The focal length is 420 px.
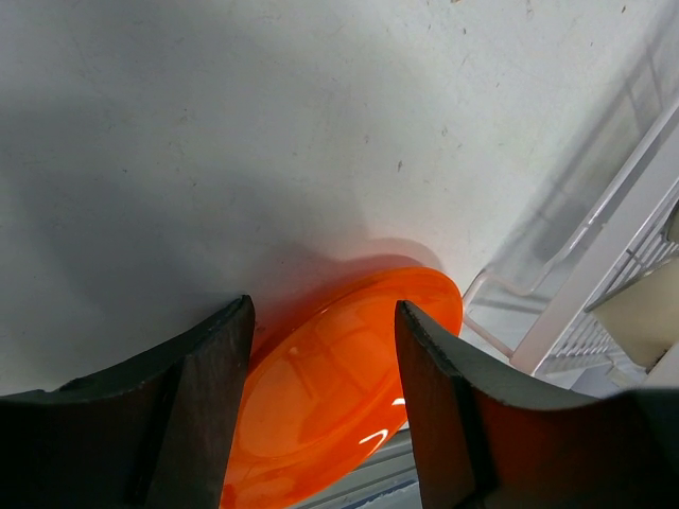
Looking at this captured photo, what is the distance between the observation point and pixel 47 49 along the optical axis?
3.22 inches

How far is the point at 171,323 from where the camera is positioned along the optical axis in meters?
0.135

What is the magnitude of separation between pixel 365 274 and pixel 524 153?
0.106m

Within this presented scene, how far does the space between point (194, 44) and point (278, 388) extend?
0.137m

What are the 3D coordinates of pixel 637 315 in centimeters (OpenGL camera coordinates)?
(17.3, -3.4, -23.7)

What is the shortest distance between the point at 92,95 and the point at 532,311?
35.1cm

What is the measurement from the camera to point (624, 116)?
25.8 cm

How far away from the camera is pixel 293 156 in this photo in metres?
0.129

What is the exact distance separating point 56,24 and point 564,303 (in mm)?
231

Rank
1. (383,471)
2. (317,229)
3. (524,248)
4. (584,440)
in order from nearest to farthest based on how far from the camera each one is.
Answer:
(584,440) → (317,229) → (524,248) → (383,471)

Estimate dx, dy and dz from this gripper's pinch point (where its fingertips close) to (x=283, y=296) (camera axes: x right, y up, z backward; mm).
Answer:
(-15, 3, -11)

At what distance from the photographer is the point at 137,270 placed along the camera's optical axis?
0.388 feet

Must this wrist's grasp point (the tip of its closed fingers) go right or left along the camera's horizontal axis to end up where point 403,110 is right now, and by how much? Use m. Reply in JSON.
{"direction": "right", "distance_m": 0.029}

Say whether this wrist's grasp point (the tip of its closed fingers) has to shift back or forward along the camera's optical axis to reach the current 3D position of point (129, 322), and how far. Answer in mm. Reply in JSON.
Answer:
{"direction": "back", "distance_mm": 24}

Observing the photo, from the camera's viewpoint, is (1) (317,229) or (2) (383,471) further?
(2) (383,471)

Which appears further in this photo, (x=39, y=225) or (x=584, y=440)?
(x=39, y=225)

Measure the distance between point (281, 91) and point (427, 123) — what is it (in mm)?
64

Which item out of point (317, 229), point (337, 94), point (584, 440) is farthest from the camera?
point (317, 229)

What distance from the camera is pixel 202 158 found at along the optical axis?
0.112m

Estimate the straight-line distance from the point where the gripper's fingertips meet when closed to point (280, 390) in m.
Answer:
0.056

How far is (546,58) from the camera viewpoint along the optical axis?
17.9cm

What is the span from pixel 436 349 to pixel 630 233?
0.537 feet

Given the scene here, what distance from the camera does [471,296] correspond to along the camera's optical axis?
0.839ft

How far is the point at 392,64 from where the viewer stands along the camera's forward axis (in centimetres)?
13.3

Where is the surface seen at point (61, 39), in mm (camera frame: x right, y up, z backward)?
(-55, 44, -82)

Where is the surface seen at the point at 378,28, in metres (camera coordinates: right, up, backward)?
(0.012, 0.068, -0.123)
